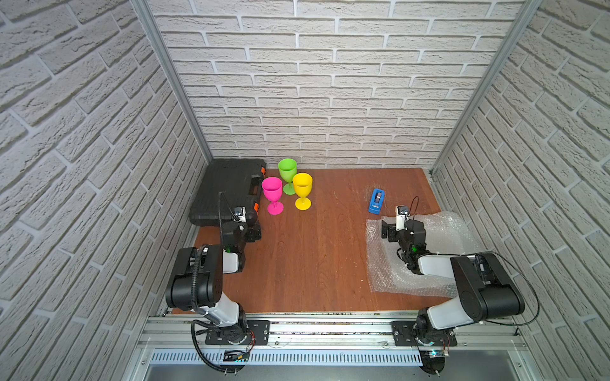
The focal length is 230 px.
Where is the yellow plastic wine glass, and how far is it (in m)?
(302, 181), 1.001 m
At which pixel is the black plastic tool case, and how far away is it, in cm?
(220, 173), 111.5 cm
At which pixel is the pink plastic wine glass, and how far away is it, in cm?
(273, 188), 94.1 cm
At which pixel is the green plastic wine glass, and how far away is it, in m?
(287, 167), 1.049 m
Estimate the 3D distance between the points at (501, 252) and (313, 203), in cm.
74.4
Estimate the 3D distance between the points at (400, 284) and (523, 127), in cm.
65.8
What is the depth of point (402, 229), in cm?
84.9
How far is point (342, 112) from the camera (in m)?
1.012
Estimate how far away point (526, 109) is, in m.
0.726
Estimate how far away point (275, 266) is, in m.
0.903
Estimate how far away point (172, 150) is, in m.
0.891
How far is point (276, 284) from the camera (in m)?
0.858
